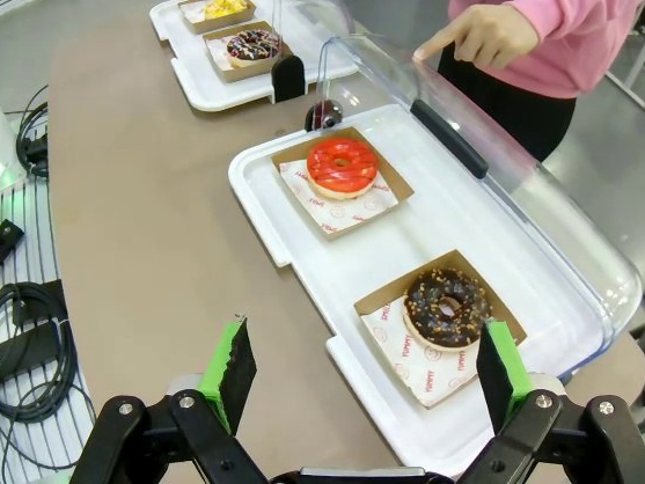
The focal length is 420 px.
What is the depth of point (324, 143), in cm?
54.4
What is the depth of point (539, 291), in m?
0.483
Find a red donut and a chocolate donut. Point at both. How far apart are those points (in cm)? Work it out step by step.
Red donut: at (342, 166), depth ≈ 52.4 cm
Chocolate donut: at (447, 308), depth ≈ 42.8 cm
Offset in the image plane ≈ 19.6 cm
Depth offset = 52.4 - 42.8 = 9.6 cm
Total distance = √(offset in the image plane² + depth offset²) = √(19.6² + 9.6²) = 21.8 cm
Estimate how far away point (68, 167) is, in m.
0.527
